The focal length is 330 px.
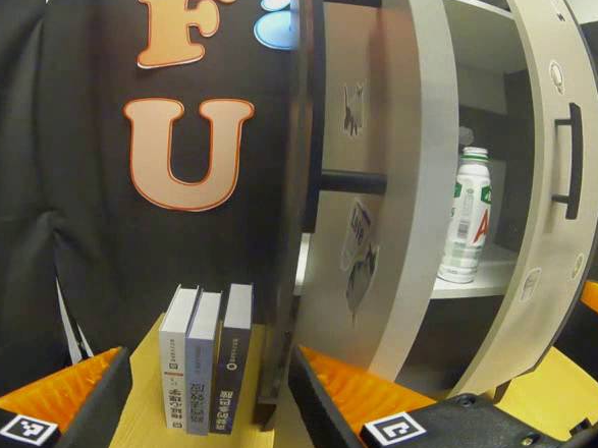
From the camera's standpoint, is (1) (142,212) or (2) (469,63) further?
(1) (142,212)

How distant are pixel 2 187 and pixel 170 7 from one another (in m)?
0.741

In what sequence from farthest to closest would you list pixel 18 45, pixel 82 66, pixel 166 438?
pixel 82 66 → pixel 18 45 → pixel 166 438

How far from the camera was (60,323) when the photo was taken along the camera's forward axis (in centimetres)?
77.1

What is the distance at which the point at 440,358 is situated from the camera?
536mm

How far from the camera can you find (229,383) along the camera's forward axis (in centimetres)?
40.3

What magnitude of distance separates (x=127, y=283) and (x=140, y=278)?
47mm

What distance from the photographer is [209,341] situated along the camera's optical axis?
0.372 m

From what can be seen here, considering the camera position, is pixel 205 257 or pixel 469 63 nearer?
pixel 469 63

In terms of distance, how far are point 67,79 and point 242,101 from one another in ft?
1.721

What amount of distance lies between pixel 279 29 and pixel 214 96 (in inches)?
11.11

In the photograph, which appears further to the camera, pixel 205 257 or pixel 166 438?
pixel 205 257

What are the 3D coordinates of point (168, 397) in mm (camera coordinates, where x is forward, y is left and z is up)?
(402, 174, -306)

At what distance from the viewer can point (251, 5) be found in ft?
2.337

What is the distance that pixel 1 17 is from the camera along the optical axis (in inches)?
15.56

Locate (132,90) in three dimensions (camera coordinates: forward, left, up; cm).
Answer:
(71.9, 42.8, 41.0)

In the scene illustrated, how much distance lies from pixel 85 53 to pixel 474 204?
1026 mm

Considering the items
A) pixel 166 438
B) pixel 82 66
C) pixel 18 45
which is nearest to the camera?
pixel 166 438

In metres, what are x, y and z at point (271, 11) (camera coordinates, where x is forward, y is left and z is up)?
(0.721, 0.034, 0.657)

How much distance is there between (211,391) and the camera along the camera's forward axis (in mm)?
402

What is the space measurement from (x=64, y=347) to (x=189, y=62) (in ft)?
3.526

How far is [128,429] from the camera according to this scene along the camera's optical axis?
0.391 metres

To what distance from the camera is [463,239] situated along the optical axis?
411 mm
